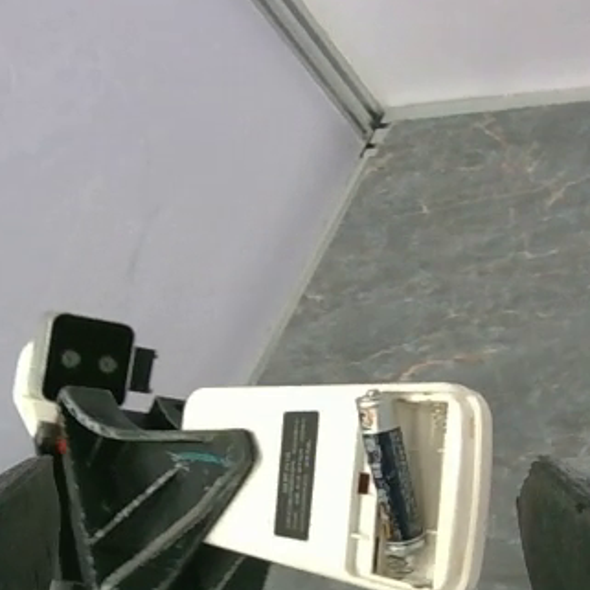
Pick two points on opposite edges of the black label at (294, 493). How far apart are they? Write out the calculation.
Actual span ≈ 3.6 cm
Edges: (291, 537), (300, 412)
Span in the image = √((300 − 291)² + (537 − 412)²) = 125 px
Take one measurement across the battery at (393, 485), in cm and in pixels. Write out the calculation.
Actual span ≈ 4.4 cm
Edges: (372, 390), (409, 555)
Span in the image = √((409 − 372)² + (555 − 390)²) = 169 px
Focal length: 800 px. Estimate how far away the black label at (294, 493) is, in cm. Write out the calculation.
Depth = focal length × actual span ÷ span in the image = 800 × 3.6 ÷ 125 = 23.0 cm
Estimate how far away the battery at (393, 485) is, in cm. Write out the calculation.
Depth = focal length × actual span ÷ span in the image = 800 × 4.4 ÷ 169 = 20.8 cm
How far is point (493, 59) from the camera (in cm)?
77.6
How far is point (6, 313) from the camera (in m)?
0.71
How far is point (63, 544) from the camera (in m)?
0.29
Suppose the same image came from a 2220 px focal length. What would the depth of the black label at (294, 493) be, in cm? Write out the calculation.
Depth = focal length × actual span ÷ span in the image = 2220 × 3.6 ÷ 125 = 63.9 cm
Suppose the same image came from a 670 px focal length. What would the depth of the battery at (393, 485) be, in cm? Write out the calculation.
Depth = focal length × actual span ÷ span in the image = 670 × 4.4 ÷ 169 = 17.4 cm
